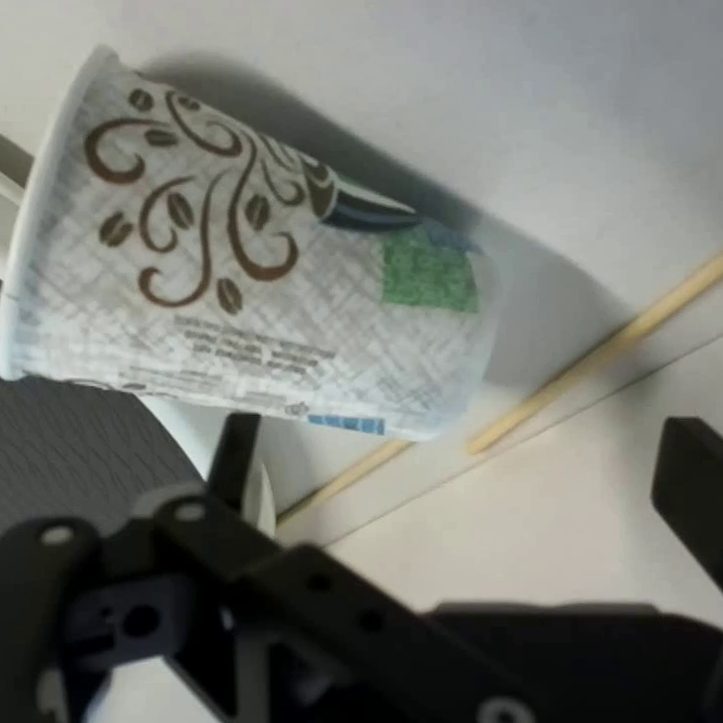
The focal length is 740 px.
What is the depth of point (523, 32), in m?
0.18
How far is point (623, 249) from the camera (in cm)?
21.6
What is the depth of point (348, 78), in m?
0.20
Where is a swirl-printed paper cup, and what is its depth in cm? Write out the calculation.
Position in the image: (227, 282)
Opposite edges: (22, 208), (496, 287)
Size in the image = √((496 - 22)² + (287 - 208)²) = 481 px
Real size ≈ 11.5 cm
Distance = focal length · real size / size in the image = 740 · 11.5 / 481 = 17.7 cm
